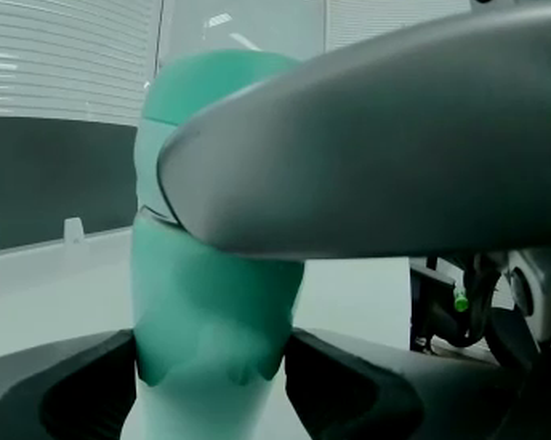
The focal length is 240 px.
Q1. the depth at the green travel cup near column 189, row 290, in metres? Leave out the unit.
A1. 0.056

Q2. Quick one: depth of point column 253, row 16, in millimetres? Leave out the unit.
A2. 773

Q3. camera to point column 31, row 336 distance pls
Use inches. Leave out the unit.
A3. 6.4

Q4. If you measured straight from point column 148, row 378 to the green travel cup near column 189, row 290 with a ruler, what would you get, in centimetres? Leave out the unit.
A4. 4.7

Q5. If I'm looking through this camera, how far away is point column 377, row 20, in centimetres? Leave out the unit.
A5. 130.3

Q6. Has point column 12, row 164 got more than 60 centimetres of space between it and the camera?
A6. Nope.

